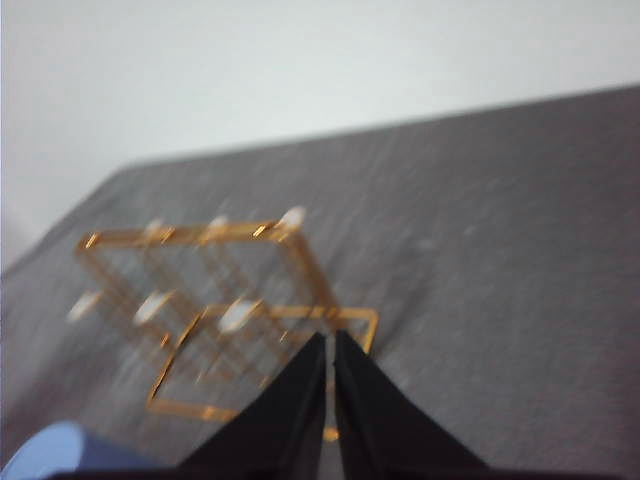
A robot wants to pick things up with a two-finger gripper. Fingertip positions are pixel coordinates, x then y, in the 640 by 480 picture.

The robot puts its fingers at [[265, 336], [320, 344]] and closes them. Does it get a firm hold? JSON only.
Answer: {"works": false, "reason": "finger_hits_object"}

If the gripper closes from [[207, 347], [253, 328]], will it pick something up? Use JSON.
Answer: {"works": false, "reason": "finger_hits_object"}

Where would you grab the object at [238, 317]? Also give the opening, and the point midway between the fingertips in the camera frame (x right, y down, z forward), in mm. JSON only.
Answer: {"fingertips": [[233, 339], [276, 346]], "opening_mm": 39, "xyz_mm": [-52, 74, 319]}

